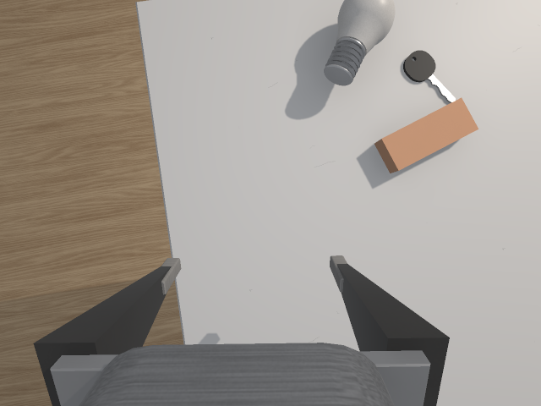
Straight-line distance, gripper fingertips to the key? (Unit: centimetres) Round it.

22 cm.

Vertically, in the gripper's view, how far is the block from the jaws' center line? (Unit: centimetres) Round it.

You need 7 cm up.

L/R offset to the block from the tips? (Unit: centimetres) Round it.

My estimate is 14 cm right.

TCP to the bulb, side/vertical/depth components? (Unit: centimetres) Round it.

8 cm right, 14 cm up and 9 cm forward from the fingertips.

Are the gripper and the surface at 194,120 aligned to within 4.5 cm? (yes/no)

no

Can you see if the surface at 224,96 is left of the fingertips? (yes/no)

yes

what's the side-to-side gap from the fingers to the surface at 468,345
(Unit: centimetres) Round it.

Estimate: 18 cm right.

